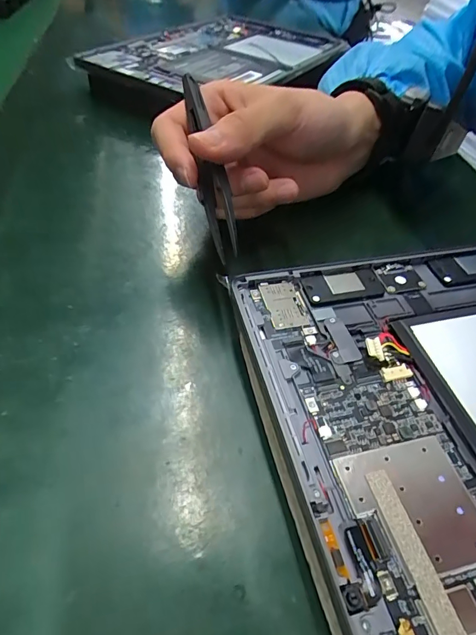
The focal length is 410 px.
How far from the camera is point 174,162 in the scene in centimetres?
19.7

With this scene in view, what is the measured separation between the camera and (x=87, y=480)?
150 mm

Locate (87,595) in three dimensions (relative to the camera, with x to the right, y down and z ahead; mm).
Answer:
(-46, 85, 127)

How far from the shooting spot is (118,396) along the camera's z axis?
175 millimetres

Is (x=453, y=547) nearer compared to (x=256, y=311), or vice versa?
(x=453, y=547)

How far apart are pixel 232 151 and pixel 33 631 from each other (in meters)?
0.189

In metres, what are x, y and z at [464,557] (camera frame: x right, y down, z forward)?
(0.065, 0.069, 0.119)

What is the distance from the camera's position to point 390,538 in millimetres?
121

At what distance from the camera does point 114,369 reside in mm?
185

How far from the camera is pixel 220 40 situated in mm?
452

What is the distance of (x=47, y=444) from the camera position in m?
0.158

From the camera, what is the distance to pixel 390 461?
0.136 m

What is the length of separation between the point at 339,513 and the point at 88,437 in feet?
0.318

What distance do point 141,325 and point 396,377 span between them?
11.9 cm

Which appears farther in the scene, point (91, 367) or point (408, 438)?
point (91, 367)

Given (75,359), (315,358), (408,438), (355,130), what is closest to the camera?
(408,438)

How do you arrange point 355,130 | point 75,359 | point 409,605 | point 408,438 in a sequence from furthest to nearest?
point 355,130 > point 75,359 > point 408,438 > point 409,605

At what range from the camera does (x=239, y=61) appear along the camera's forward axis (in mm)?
405

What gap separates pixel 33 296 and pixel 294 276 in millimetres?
132

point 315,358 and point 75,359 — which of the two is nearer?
point 315,358

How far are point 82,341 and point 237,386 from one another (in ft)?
0.251

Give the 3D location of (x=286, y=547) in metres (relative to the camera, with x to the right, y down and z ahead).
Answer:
(0.017, 0.078, 0.141)

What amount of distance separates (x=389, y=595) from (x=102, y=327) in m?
0.156
